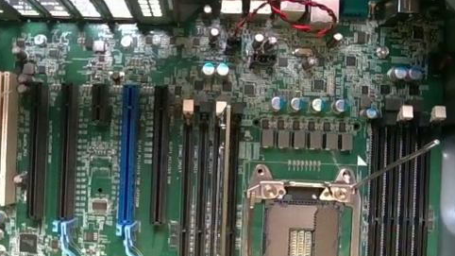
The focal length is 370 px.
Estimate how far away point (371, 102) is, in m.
0.245
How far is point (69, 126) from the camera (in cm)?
24.6
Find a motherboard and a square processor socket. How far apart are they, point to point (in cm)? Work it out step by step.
Motherboard: at (143, 165), depth ~ 25.0 cm
Square processor socket: at (301, 230), depth ~ 24.7 cm
Difference across the image ~ 11.4 cm
Depth difference = 25.0 - 24.7 = 0.3 cm
Distance = sqrt(difference across the image**2 + depth difference**2) = sqrt(11.4**2 + 0.3**2) = 11.4 cm
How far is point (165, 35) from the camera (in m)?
0.251
